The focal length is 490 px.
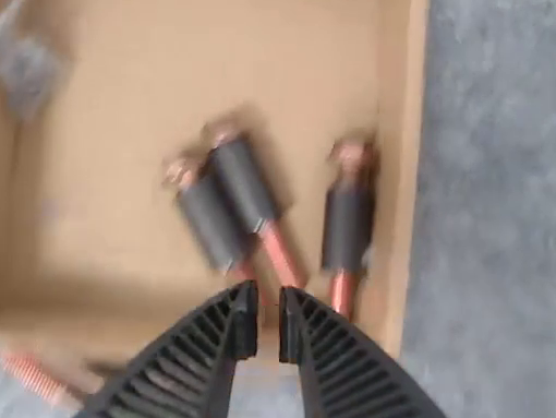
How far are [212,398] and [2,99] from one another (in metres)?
0.17

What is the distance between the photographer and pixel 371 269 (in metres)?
0.20

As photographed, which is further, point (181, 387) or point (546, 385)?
point (546, 385)

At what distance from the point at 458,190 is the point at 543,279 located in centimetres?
5.4

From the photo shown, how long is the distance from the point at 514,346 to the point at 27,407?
21.7 centimetres

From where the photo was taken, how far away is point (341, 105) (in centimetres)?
21.2

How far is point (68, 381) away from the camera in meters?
0.21

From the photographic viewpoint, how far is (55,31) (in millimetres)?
212

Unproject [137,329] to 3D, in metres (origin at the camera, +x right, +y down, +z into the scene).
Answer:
(-0.057, 0.049, 0.202)

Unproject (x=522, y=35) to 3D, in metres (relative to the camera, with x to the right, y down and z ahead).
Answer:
(0.107, -0.075, 0.214)

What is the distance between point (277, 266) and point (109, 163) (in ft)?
0.28

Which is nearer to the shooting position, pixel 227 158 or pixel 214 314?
pixel 214 314

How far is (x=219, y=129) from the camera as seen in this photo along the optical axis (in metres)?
0.21

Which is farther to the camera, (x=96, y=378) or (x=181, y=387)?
(x=96, y=378)

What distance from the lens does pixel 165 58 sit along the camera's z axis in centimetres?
21.3

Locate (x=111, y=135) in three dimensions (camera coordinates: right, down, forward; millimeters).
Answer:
(-71, -31, 213)

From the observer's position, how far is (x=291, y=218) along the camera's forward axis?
21.3cm

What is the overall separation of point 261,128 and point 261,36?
0.128 ft

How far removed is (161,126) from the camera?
21.3cm

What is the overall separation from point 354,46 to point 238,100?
0.06 meters

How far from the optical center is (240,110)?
213 mm
